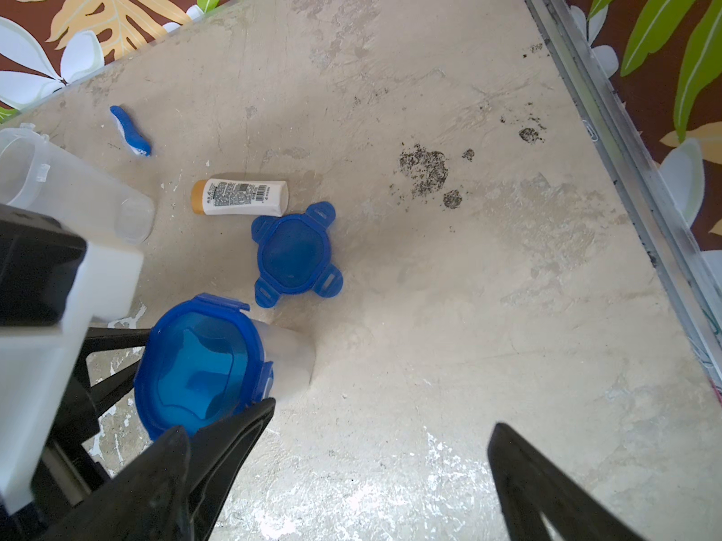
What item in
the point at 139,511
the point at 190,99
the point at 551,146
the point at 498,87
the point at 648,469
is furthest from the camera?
the point at 190,99

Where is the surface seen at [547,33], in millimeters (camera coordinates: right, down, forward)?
(201, -241, 349)

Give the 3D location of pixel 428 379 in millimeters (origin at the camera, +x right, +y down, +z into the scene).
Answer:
(62, 96, 296)

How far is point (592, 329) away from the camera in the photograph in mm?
283

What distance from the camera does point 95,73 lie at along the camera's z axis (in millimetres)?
465

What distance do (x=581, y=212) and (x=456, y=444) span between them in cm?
23.1

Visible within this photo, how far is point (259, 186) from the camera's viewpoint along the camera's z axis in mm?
335

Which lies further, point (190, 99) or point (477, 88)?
point (190, 99)

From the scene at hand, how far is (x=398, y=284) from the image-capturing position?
31.6 cm

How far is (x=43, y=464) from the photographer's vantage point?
10.6 cm

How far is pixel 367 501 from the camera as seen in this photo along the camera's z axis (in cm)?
28.5

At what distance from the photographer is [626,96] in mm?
345

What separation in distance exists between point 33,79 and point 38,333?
2.217 ft

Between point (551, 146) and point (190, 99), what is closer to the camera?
point (551, 146)

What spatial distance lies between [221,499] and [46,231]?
141 mm

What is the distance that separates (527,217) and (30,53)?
74.7cm

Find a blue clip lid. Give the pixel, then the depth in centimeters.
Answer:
(200, 370), 17.7 centimeters

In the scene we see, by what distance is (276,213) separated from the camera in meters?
0.337
